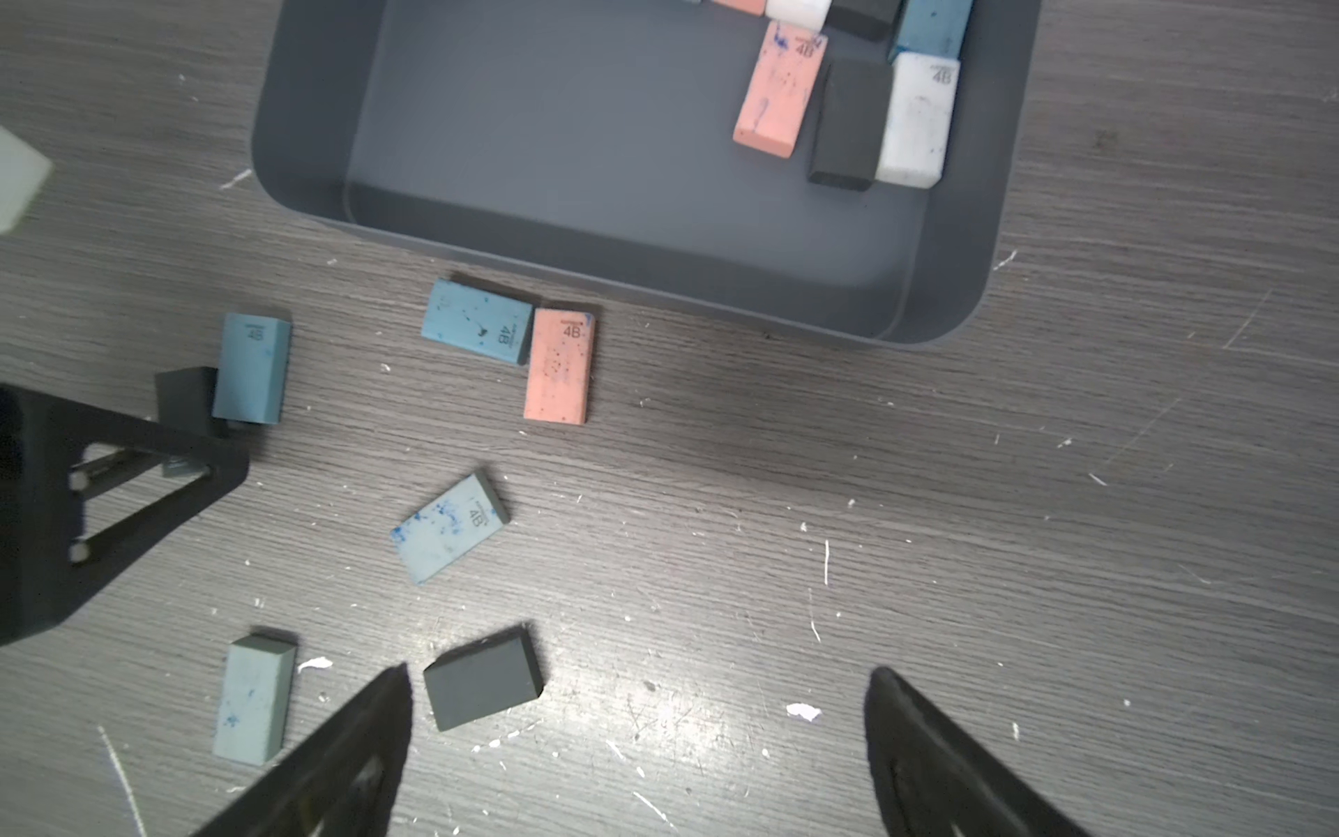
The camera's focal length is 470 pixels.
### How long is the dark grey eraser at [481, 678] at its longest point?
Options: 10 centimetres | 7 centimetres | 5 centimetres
5 centimetres

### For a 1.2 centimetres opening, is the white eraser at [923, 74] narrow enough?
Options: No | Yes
No

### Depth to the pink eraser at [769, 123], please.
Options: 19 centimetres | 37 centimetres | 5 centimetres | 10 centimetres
19 centimetres

